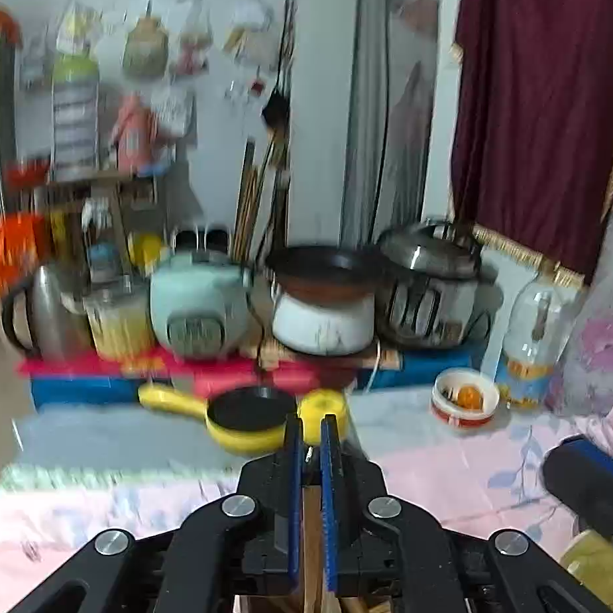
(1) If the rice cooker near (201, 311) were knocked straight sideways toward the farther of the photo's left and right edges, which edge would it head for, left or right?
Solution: Right.
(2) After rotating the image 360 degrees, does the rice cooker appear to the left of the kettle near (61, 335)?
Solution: No.
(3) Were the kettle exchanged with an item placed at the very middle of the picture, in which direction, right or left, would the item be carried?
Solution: Left.
